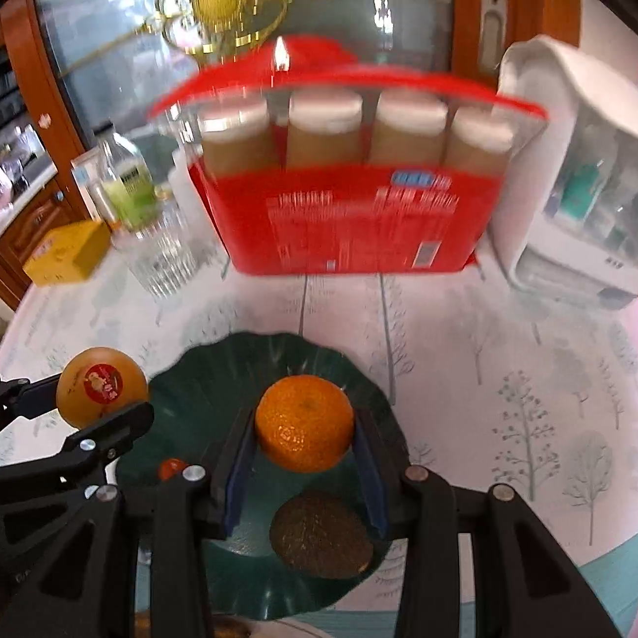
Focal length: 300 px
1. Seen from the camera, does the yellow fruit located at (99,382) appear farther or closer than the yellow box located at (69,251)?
Closer
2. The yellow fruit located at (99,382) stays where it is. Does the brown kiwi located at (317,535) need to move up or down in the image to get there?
Up
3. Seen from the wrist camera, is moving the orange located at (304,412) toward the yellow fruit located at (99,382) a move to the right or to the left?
Left
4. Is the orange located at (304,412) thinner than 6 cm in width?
Yes
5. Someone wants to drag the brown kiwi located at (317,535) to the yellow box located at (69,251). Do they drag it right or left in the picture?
Left
